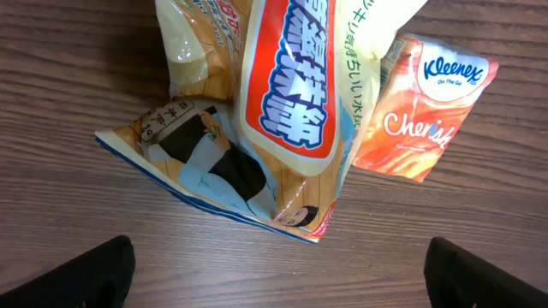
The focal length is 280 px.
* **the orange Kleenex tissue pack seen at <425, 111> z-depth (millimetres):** 140
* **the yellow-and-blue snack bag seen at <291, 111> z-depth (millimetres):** 101
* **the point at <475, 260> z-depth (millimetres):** 73
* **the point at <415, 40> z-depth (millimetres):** 130
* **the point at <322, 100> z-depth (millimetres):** 106
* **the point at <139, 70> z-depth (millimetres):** 145
